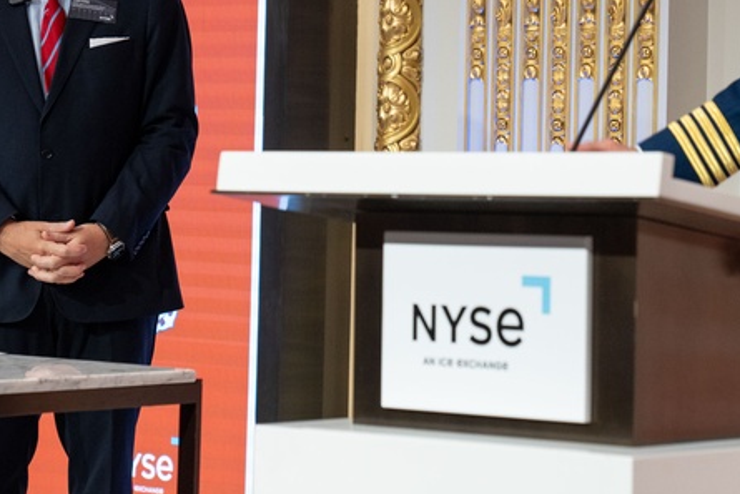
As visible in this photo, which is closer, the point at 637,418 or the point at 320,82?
the point at 637,418

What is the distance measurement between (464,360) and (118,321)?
6.77ft

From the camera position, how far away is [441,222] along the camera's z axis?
1517 millimetres

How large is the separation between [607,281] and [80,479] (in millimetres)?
2181

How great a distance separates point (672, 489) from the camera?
1382mm

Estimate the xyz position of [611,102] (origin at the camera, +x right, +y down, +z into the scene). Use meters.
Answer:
(0.59, -0.35, 4.37)

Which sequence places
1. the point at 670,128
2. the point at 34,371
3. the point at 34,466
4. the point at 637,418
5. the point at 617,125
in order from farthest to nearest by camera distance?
the point at 34,466 > the point at 617,125 > the point at 34,371 > the point at 670,128 > the point at 637,418

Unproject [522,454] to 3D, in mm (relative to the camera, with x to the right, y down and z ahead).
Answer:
(118, 160, 1393)

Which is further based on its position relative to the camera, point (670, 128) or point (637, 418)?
point (670, 128)

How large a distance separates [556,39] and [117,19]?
133cm

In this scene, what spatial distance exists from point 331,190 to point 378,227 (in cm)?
13

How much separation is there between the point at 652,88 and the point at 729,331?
9.27 ft

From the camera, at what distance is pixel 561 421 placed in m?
1.43

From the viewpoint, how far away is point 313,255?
481 cm

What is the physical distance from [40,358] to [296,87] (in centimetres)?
171

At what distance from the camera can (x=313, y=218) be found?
15.9 ft

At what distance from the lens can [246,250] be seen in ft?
16.1

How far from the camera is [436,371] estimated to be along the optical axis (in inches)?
59.4

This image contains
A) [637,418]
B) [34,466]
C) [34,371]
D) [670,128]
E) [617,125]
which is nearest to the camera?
[637,418]

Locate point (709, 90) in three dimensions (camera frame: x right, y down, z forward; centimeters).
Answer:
(83, -38, 434)

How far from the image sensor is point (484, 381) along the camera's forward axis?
148 centimetres

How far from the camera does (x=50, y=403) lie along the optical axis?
2784 mm
